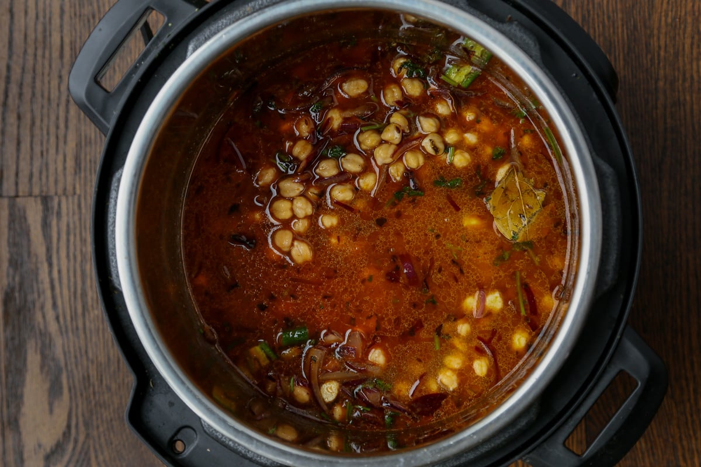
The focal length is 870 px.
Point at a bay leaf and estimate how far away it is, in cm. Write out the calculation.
Position in the image: (514, 204)
Opposite edges: (514, 241), (515, 164)
Size in the image = sqrt((515 - 514)^2 + (241 - 164)^2) = 77 px
Actual size ≈ 4.2 cm
Distance = focal length * actual size / size in the image = 870 * 4.2 / 77 = 47.5 cm
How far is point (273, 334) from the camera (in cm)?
49.1
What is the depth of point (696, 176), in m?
0.51
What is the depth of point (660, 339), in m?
0.51
